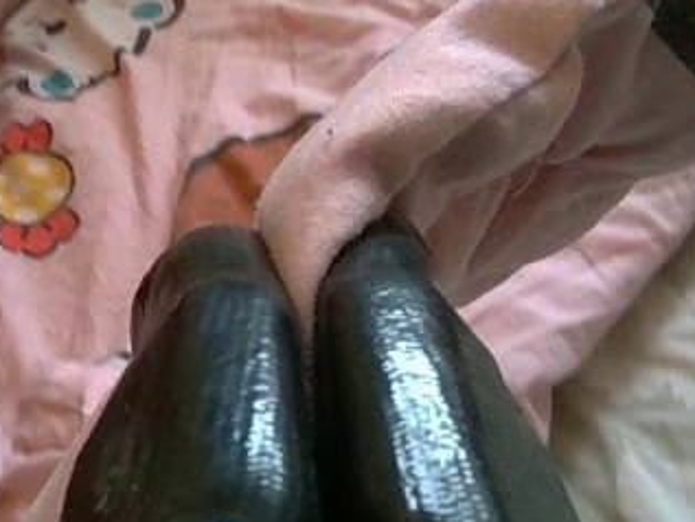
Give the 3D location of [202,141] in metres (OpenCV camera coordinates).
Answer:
(-0.100, -0.081, 0.586)

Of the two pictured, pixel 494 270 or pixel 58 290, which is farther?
pixel 58 290

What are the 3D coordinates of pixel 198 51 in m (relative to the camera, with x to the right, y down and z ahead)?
(-0.117, -0.161, 0.664)

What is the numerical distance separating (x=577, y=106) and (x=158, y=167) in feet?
1.608

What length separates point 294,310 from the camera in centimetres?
7.5

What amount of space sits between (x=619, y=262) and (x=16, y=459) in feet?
1.024

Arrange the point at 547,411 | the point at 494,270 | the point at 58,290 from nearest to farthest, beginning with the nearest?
1. the point at 494,270
2. the point at 547,411
3. the point at 58,290

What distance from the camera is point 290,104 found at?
0.595 m

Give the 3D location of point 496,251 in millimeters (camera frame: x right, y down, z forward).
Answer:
(21, -1, 131)

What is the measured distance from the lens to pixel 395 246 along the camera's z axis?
8.2 cm

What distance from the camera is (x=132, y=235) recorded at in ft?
1.754

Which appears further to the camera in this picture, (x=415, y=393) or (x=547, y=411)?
(x=547, y=411)

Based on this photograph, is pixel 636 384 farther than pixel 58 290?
No

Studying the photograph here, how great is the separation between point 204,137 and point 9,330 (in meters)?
0.186

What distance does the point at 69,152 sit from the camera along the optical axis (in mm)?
598

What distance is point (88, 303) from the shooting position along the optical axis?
50.2cm

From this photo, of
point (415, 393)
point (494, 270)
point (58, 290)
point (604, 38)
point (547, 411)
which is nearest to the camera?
point (415, 393)

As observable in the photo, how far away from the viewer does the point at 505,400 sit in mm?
68

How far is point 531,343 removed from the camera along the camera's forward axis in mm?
399

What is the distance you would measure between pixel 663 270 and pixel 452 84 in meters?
0.409

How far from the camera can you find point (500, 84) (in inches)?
3.85

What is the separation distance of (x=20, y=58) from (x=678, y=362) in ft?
1.800

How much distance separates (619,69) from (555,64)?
1.2 centimetres
